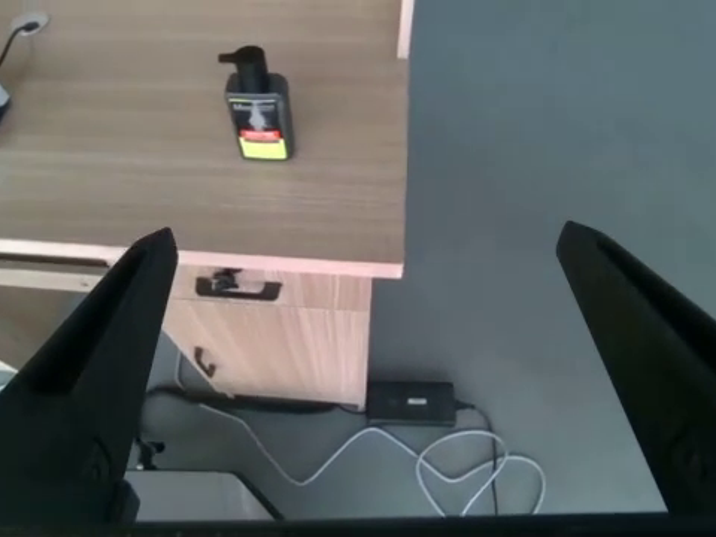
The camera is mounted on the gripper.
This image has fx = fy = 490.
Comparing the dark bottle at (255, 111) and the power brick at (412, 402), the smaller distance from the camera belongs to the dark bottle.
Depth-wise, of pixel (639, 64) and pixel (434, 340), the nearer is pixel (434, 340).
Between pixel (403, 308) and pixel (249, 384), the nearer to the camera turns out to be pixel (249, 384).
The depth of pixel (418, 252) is 1.362 metres.
